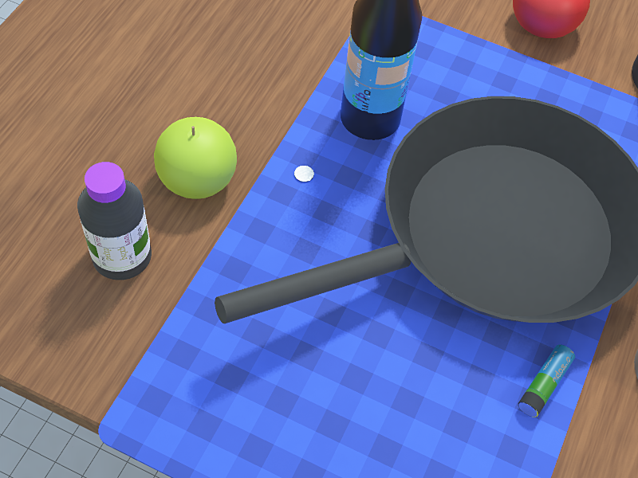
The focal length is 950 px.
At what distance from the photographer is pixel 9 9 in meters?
2.230

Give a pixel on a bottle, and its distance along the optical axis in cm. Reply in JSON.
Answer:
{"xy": [114, 222], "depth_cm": 75.0}

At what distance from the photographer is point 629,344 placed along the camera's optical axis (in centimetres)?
81.7

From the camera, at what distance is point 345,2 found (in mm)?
1015

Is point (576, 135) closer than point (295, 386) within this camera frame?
No

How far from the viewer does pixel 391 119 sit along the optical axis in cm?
89.5

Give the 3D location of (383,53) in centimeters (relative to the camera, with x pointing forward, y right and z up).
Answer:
(81.3, 5.6, 15.9)

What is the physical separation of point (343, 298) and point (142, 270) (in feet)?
0.579

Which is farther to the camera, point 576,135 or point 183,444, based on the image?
point 576,135

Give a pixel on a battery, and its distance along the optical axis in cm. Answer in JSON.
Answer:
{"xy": [546, 381], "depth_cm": 77.0}

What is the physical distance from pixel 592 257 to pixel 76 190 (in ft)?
1.552

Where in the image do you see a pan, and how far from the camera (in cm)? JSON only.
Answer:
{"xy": [495, 217], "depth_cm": 87.0}

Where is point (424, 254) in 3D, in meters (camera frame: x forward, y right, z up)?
(0.844, 0.094, -0.014)

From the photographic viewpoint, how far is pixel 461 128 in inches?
35.36

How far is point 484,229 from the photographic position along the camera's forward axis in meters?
0.862

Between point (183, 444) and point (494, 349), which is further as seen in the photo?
point (494, 349)

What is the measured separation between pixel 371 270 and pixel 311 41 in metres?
0.309

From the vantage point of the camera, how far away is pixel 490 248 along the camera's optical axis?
2.794 feet

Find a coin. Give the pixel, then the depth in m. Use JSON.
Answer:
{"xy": [304, 174], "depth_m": 0.886}

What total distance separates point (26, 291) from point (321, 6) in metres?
0.436

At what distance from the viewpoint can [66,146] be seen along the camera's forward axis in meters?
0.892
